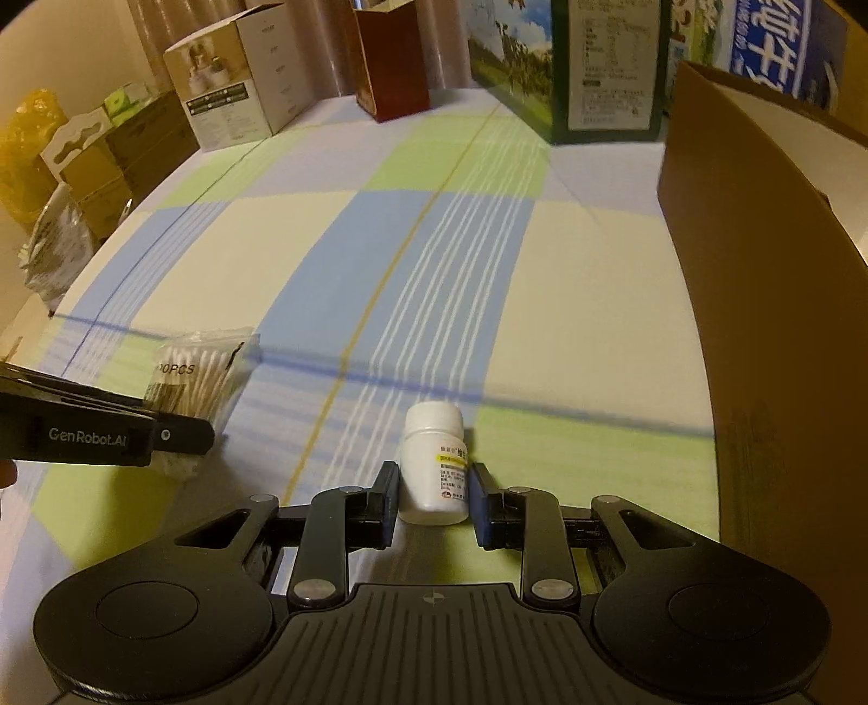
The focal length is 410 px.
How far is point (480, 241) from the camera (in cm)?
25.6
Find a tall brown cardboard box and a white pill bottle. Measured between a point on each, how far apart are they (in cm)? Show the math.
Tall brown cardboard box: at (759, 303), depth ≈ 12.3 cm
White pill bottle: at (435, 466), depth ≈ 13.4 cm
Offset across the image ≈ 14.4 cm
Depth offset = 13.4 - 12.3 = 1.1 cm
Straight-line distance = sqrt(offset across the image^2 + depth offset^2) = sqrt(14.4^2 + 1.1^2) = 14.4 cm
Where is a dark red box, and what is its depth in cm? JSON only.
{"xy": [390, 61], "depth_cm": 34.0}
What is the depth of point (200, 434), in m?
0.173
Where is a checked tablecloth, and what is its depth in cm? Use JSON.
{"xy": [380, 243], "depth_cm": 26.8}
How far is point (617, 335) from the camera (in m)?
0.201
